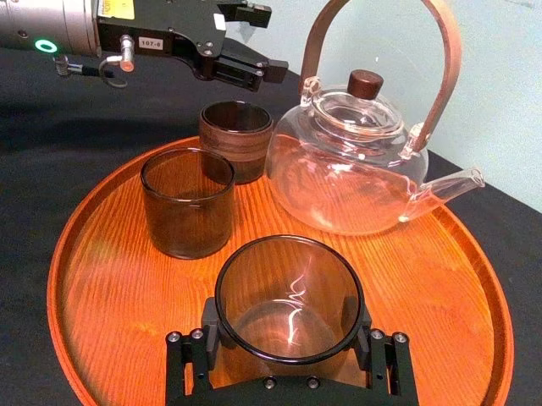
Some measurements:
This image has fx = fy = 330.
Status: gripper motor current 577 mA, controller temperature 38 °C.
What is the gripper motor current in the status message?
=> 577 mA
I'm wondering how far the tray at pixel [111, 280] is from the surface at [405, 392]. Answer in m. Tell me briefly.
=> My estimate is 0.192 m.
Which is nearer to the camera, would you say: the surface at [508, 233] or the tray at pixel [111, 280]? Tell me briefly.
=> The tray at pixel [111, 280].
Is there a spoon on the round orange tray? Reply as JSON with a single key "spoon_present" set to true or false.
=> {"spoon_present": false}
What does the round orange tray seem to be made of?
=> Wood
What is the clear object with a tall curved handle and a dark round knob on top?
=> It is a glass teapot.
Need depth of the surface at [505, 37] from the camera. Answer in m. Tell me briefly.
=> That's 0.356 m.
